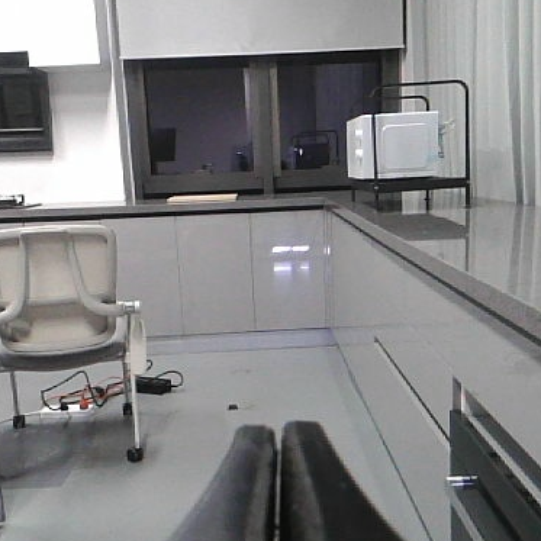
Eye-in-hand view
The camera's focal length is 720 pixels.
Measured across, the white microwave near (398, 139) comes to 23.1 centimeters.
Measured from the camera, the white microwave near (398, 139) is 265.5 centimeters away.
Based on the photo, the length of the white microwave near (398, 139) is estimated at 36.8 centimeters.
